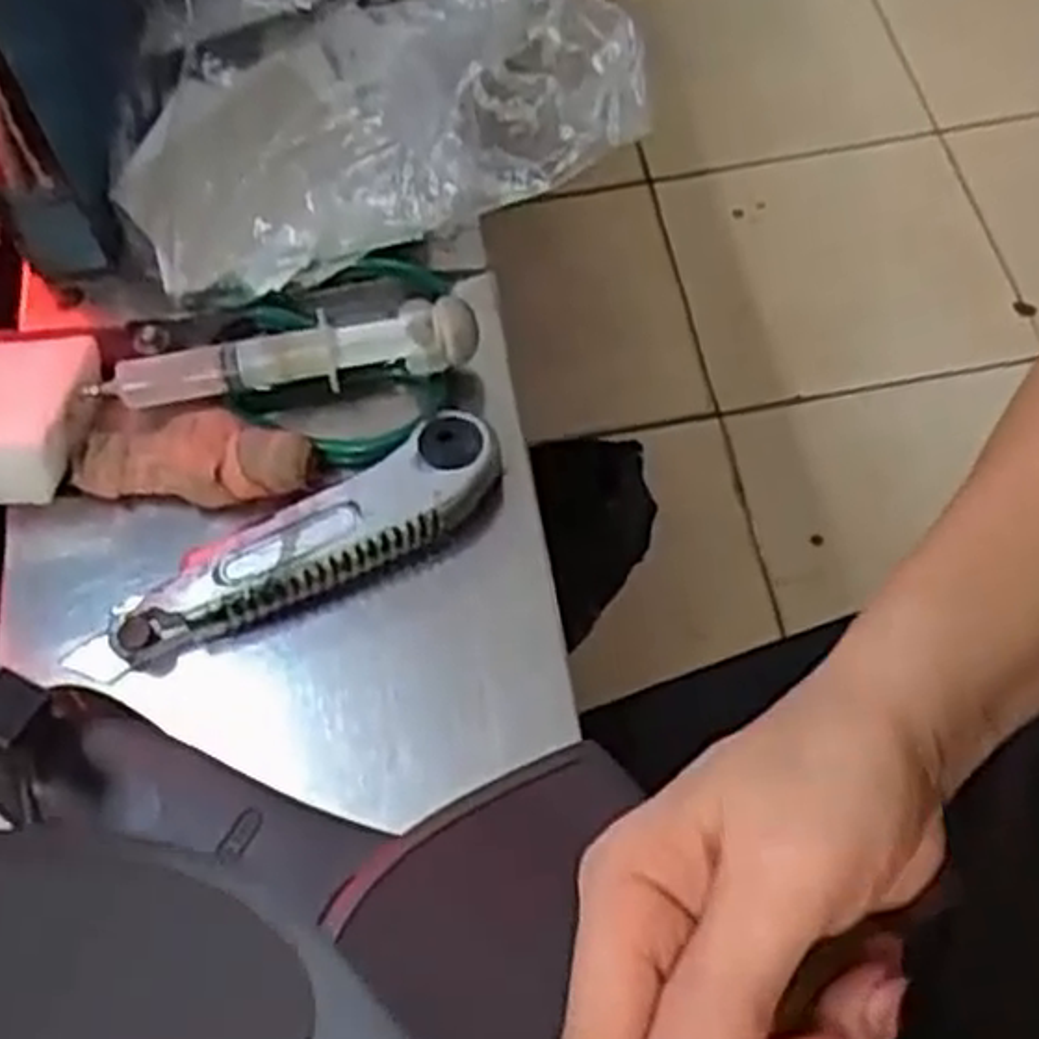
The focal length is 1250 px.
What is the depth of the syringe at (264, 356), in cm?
47.5
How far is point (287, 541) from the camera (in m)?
0.430
